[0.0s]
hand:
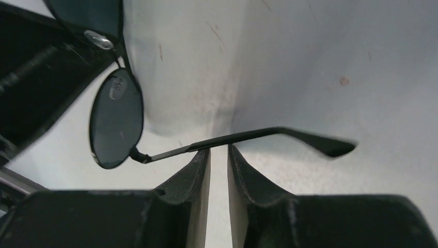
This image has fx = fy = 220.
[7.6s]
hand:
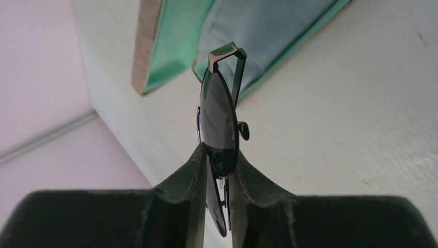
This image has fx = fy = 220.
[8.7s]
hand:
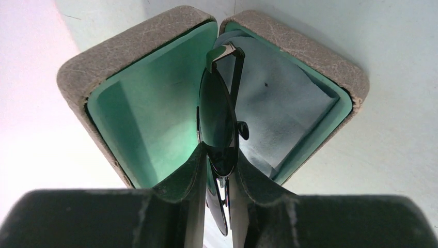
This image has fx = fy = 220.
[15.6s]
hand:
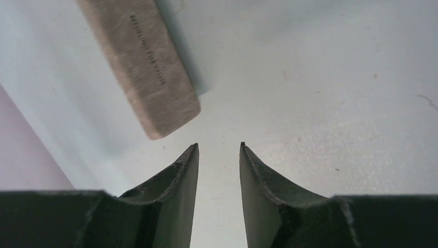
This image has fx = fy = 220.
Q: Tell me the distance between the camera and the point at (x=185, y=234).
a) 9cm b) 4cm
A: a)
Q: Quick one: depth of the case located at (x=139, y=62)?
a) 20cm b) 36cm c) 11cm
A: a)
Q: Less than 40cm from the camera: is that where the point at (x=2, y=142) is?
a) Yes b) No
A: b)
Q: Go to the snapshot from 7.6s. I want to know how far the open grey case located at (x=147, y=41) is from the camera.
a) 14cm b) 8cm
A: a)
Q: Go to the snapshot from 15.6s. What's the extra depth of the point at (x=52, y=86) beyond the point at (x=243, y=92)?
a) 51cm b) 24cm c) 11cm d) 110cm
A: b)
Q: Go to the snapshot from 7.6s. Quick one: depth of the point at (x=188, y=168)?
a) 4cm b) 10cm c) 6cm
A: b)
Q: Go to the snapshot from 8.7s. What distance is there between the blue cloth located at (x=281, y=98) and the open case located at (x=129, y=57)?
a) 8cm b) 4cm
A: a)
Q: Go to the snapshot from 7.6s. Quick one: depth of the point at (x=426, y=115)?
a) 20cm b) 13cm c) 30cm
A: b)
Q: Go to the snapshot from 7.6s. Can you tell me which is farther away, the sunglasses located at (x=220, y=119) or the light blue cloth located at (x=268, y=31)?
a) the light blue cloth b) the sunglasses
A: a)
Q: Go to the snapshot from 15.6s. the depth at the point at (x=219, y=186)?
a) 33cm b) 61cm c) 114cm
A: a)
